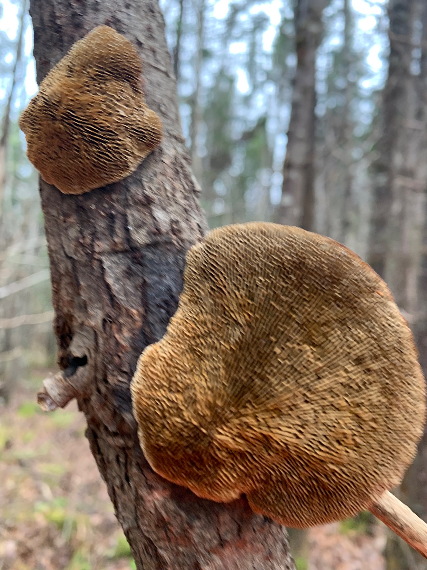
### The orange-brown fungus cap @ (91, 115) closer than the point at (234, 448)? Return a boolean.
false

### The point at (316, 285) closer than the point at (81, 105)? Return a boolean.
true

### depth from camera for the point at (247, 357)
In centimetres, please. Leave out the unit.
12.3

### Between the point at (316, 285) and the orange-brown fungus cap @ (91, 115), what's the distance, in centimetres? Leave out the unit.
9.6

